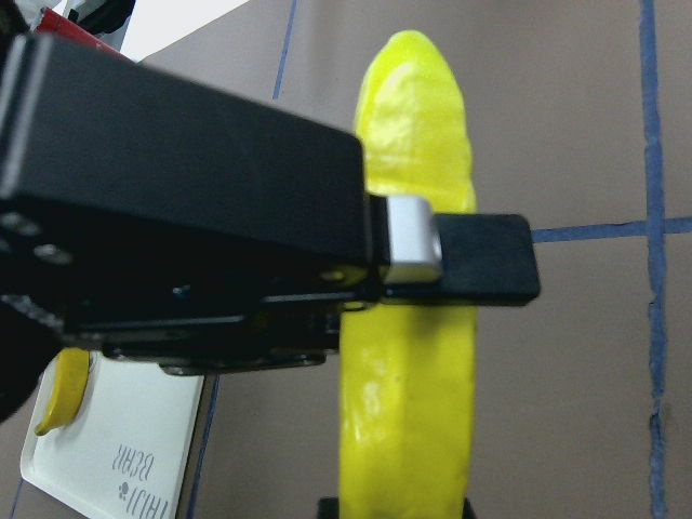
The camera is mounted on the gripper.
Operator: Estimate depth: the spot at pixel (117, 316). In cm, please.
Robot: 10.5 cm
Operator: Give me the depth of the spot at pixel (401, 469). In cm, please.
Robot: 11.8 cm
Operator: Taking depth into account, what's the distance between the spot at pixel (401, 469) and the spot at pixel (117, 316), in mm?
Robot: 73 mm
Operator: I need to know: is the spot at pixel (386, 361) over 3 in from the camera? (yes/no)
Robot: Yes
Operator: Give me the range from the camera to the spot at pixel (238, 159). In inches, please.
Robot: 3.1 in
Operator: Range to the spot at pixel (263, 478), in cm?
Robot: 44.8 cm
